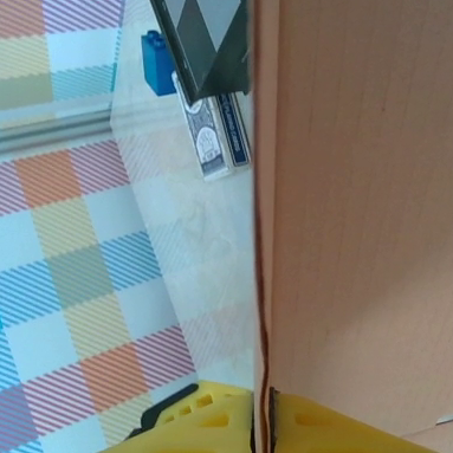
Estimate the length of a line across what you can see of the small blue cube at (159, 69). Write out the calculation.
Physical size ~ 4.8 cm
Edges: (156, 31), (161, 95)
Size in pixels = sqrt((161 - 156)**2 + (95 - 31)**2) = 64 px
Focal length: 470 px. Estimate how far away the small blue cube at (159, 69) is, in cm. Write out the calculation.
Distance = focal length * physical size / size in pixels = 470 * 4.8 / 64 = 35.2 cm
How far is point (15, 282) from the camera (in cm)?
73.1
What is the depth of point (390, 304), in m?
0.11
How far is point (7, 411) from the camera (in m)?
0.69
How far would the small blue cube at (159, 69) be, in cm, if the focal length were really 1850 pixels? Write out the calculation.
Distance = focal length * physical size / size in pixels = 1850 * 4.8 / 64 = 138.8 cm
